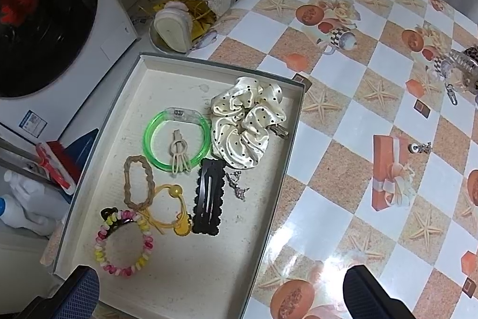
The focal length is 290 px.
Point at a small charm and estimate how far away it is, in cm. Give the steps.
Location: (231, 178)
Endpoints: (231, 172), (245, 199)
Size in the image = sqrt((245 - 231)**2 + (199 - 172)**2) = 30 px
Real size ~ 3.3 cm
Distance = focal length * real size / size in the image = 290 * 3.3 / 30 = 31.9 cm
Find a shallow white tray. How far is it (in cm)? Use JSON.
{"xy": [192, 289], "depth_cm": 29.3}
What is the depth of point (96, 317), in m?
0.298
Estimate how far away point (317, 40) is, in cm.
35.7
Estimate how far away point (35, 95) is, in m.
0.772
